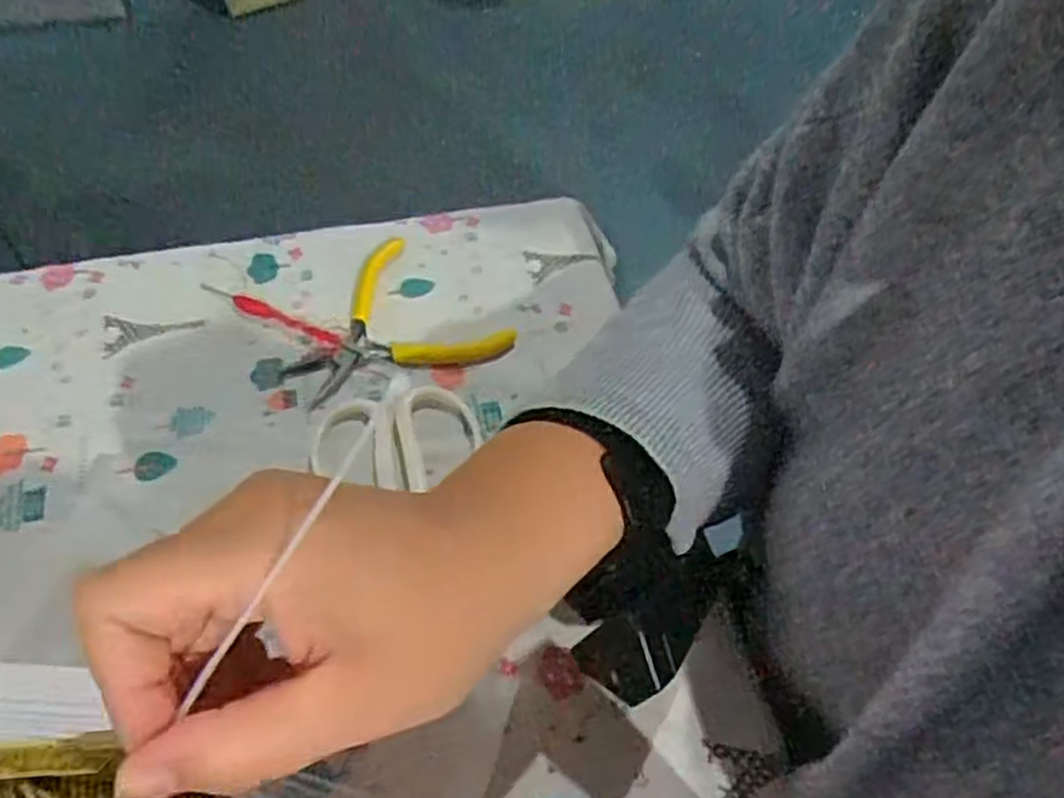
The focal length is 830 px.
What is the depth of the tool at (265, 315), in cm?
43.9
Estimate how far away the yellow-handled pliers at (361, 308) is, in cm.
43.2
